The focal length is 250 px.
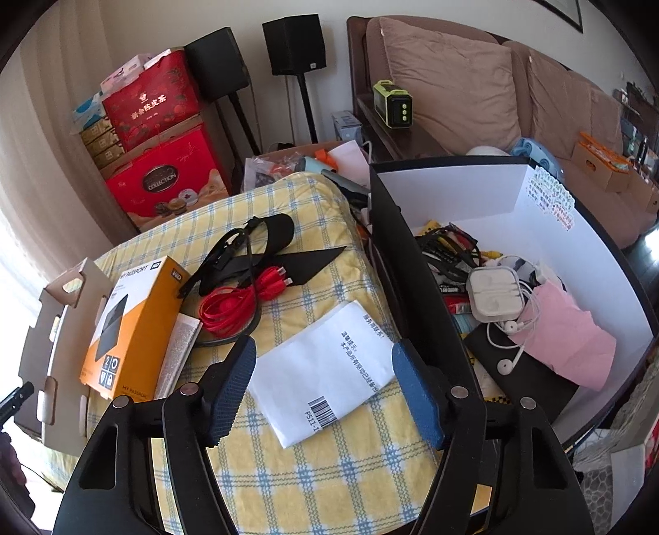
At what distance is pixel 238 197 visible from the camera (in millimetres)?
329

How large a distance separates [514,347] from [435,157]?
241 millimetres

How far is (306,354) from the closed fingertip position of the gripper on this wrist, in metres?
0.06

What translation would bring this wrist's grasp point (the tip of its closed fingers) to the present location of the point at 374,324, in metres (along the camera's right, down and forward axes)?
(0.036, 0.001, 0.050)

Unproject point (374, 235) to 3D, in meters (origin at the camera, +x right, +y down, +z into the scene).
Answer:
(0.068, -0.050, 0.331)

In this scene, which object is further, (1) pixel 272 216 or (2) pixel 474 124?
(2) pixel 474 124

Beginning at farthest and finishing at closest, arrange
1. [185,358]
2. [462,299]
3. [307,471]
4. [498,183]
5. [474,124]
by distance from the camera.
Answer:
[474,124] > [498,183] > [462,299] > [185,358] > [307,471]

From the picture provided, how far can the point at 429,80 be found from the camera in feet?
1.83

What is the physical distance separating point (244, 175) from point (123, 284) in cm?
49.6

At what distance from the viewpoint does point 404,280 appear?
23.1cm

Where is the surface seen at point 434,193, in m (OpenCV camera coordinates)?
(0.154, -0.111, 0.314)

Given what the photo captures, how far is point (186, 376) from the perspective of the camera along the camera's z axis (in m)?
0.18

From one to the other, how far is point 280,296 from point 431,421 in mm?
177

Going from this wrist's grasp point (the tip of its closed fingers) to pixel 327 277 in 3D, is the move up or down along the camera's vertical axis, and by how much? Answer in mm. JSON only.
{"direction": "up", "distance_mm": 33}

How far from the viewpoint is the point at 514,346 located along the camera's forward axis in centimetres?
19.0

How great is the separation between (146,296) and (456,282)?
0.32 meters

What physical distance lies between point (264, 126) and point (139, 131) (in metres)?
0.52

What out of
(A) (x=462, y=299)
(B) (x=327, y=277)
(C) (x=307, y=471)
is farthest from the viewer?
(A) (x=462, y=299)

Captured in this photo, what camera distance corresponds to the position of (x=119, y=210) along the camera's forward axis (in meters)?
0.61

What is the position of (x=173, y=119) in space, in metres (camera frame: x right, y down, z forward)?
(-0.410, -0.422, 0.510)

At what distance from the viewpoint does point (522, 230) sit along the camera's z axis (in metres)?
0.33

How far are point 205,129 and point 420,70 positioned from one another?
65.2 centimetres

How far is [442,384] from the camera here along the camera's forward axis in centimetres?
7.8

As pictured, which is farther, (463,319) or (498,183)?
(498,183)

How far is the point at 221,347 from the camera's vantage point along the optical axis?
19.9 cm

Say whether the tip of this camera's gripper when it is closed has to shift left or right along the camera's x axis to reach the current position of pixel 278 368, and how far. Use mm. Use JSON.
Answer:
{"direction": "left", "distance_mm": 35}

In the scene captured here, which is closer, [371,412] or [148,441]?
[148,441]
